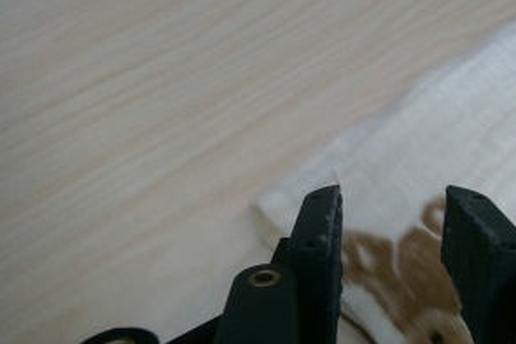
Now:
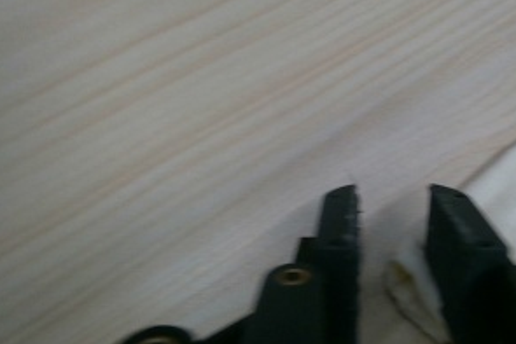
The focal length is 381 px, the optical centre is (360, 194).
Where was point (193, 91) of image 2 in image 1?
[129, 117]
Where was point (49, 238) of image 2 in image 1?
[21, 217]
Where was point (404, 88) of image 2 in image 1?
[274, 107]
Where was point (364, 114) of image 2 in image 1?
[246, 125]
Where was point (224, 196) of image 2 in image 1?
[147, 182]
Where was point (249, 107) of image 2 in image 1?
[167, 125]
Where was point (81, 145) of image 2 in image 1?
[46, 156]
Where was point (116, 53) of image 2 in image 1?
[74, 95]
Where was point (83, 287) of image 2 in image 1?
[45, 246]
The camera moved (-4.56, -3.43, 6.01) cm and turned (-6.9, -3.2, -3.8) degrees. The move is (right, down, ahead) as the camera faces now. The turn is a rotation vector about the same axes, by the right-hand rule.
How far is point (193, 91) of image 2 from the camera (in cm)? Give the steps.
Same point in image 1: (129, 117)
Lens distortion: small
Corrected for the turn = (129, 117) rotated by (6.9, 3.2, 3.8) degrees = (157, 56)
Parallax in x = 157 - 193 = -36 px
Pixels from centre = 157 - 360 = -203 px
Depth = (focal length × move right - pixels from centre × move ahead) / parallax = (381 × (-4.56) - (-203) × 6.01) / (-36) = (-1737.36 - (-1220.03)) / (-36) = -517.33 / (-36) = 14.4 cm
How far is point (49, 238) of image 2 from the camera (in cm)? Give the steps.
Same point in image 1: (21, 217)
Lens distortion: small
Corrected for the turn = (21, 217) rotated by (6.9, 3.2, 3.8) degrees = (57, 150)
Parallax in y = 150 - 238 = -88 px
Pixels from centre = 150 - 194 = -44 px
Depth = (focal length × move down - pixels from centre × move ahead) / parallax = (381 × (-3.43) - (-44) × 6.01) / (-88) = (-1306.83 - (-264.44)) / (-88) = -1042.39 / (-88) = 11.8 cm
